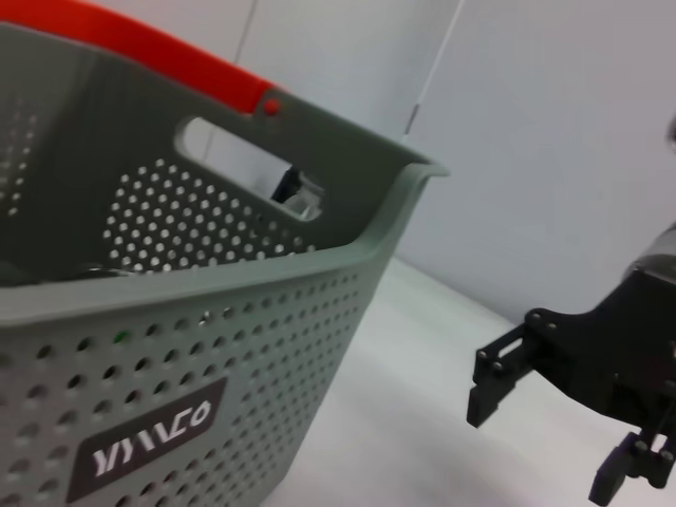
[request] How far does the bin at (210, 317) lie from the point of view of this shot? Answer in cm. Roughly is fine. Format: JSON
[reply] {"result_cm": 18}
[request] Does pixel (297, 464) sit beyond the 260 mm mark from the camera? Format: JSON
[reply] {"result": true}
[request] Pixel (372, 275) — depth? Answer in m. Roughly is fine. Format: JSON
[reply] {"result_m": 0.30}
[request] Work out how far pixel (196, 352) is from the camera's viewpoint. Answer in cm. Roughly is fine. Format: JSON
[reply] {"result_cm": 19}
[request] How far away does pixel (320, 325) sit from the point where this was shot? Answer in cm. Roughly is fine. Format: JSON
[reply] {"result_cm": 27}
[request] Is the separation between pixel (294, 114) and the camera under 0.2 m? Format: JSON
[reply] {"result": false}
